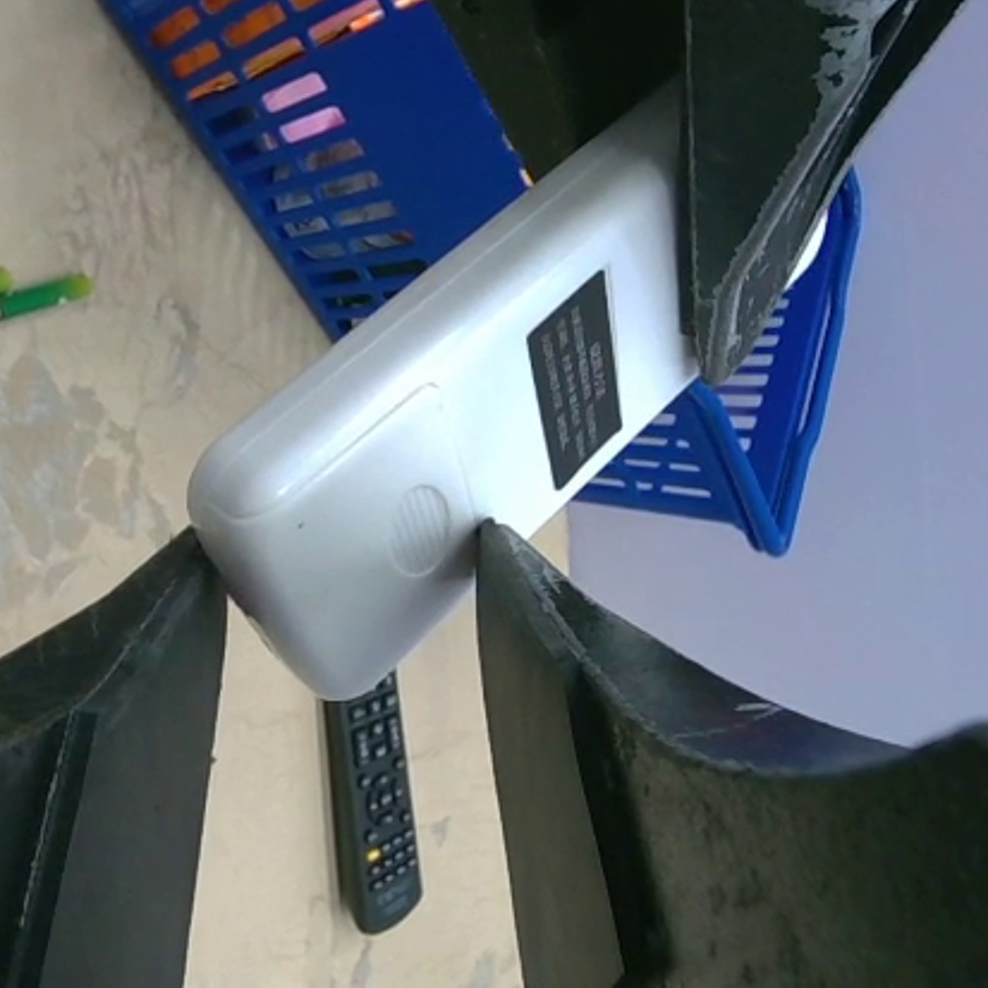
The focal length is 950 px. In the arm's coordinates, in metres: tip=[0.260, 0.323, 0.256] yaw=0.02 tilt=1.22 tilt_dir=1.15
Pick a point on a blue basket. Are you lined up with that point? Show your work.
Blue basket: pixel (300, 49)
Going straight down, the gripper lands at: (349, 541)
Gap right in the picture ≈ 0.138 m (measured parallel to the ground, though from here the point appears left of the landing spot)
Gap up in the picture ≈ 0.198 m
Picture right, in the arm's axes = (cos(yaw), sin(yaw)) = (cos(0.02), sin(0.02)) = (1.000, 0.020)
Picture up, in the arm's axes = (-sin(yaw), cos(yaw)) = (-0.020, 1.000)
Move = gap right * picture right + gap up * picture up = 0.138 * (1.000, 0.020) + 0.198 * (-0.020, 1.000) = (0.134, 0.201) m
New position = tip + move = (0.260, 0.323) + (0.134, 0.201) = (0.394, 0.524) m
Distance to move = sqrt(0.134^2 + 0.201^2) = 0.242 m
Lined up (within 0.02 m)? 0.242 >= 0.02, so no
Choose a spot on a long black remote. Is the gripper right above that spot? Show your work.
Long black remote: pixel (364, 726)
Going straight down, the gripper lands at: (349, 541)
Gap right in the picture ≈ 0.272 m
Gap up in the picture ≈ -0.090 m
Picture right, in the arm's axes = (cos(yaw), sin(yaw)) = (cos(0.02), sin(0.02)) = (1.000, 0.020)
Picture up, in the arm's axes = (-sin(yaw), cos(yaw)) = (-0.020, 1.000)
Move = gap right * picture right + gap up * picture up = 0.272 * (1.000, 0.020) + (-0.090) * (-0.020, 1.000) = (0.274, -0.085) m
New position = tip + move = (0.260, 0.323) + (0.274, -0.085) = (0.534, 0.238) m
Distance to move = sqrt(0.274^2 + (-0.085)^2) = 0.287 m
Lined up (within 0.02 m)? 0.287 >= 0.02, so no
